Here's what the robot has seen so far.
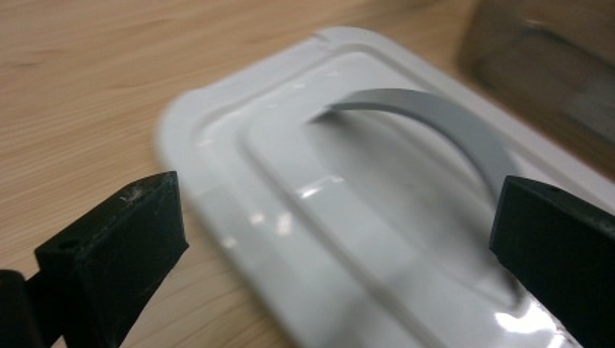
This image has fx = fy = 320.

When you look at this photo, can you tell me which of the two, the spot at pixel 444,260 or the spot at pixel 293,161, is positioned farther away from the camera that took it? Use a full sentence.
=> Of the spot at pixel 444,260 and the spot at pixel 293,161, the more remote from the camera is the spot at pixel 293,161.
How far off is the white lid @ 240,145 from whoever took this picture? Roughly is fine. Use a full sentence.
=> The image puts the white lid @ 240,145 at a depth of 17 centimetres.
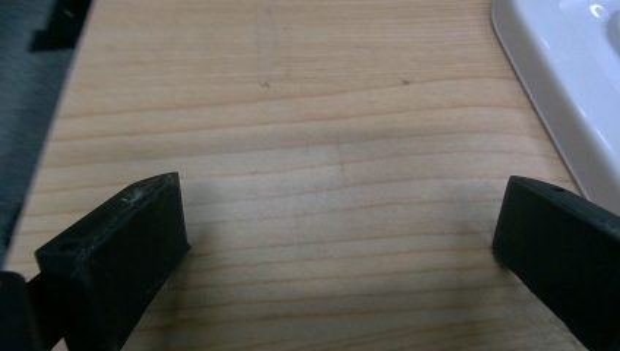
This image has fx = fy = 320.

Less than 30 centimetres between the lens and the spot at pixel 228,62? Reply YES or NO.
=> YES
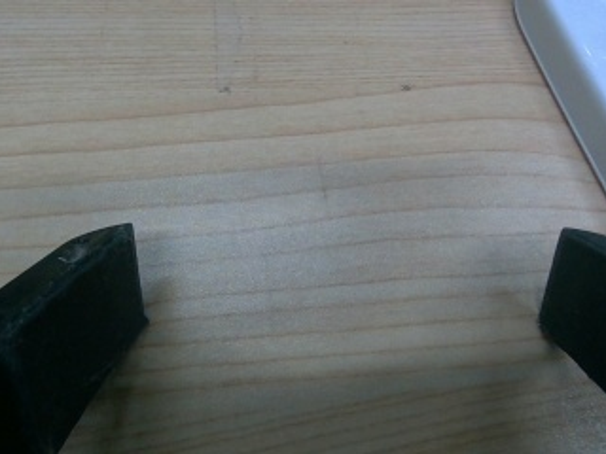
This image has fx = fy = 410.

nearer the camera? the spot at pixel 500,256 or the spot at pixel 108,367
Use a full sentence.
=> When the spot at pixel 500,256 and the spot at pixel 108,367 are compared by distance to the camera, the closer is the spot at pixel 108,367.
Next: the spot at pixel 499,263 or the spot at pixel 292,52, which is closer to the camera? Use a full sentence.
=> Of the spot at pixel 499,263 and the spot at pixel 292,52, nearest the camera position is the spot at pixel 499,263.
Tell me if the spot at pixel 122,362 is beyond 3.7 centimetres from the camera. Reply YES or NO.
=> YES
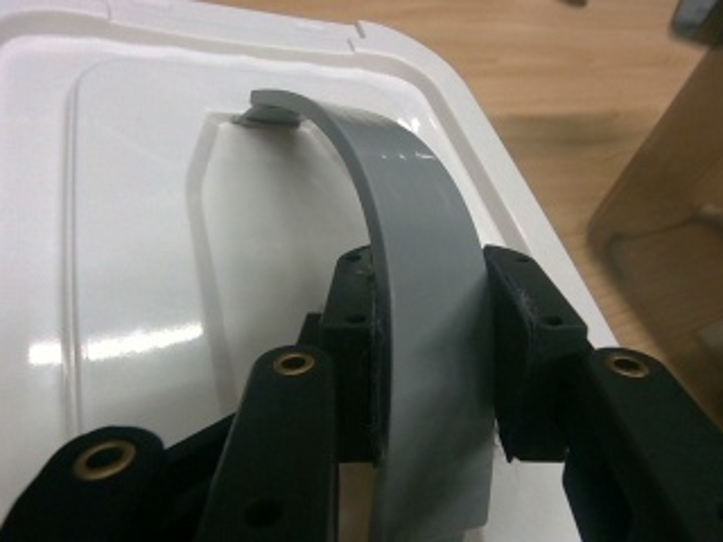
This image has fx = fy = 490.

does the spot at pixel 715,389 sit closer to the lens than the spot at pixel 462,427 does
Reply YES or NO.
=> NO
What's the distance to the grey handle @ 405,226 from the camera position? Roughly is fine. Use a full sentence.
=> Relative to the camera, the grey handle @ 405,226 sits at a depth of 9 centimetres.
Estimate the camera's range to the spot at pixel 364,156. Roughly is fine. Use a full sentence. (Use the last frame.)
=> The spot at pixel 364,156 has a depth from the camera of 10 centimetres.
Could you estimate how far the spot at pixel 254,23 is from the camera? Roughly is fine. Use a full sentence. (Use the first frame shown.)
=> The spot at pixel 254,23 has a depth from the camera of 24 centimetres.
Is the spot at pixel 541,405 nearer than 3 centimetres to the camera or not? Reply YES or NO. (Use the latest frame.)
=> NO
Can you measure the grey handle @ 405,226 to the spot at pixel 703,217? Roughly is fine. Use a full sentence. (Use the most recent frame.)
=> The distance from the grey handle @ 405,226 to the spot at pixel 703,217 is 18 centimetres.
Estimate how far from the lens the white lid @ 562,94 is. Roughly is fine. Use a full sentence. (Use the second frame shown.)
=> In camera coordinates, the white lid @ 562,94 has a depth of 11 centimetres.
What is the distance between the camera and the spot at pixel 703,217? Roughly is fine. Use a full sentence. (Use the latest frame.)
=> The distance between the lens and the spot at pixel 703,217 is 20 centimetres.
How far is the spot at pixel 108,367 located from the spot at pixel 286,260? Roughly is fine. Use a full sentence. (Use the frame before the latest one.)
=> The actual distance between the spot at pixel 108,367 and the spot at pixel 286,260 is close to 5 centimetres.
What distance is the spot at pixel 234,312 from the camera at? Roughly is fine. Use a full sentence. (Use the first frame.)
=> The z-distance from the camera to the spot at pixel 234,312 is 13 centimetres.
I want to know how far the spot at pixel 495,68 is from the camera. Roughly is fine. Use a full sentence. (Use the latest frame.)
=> The spot at pixel 495,68 has a depth from the camera of 34 centimetres.
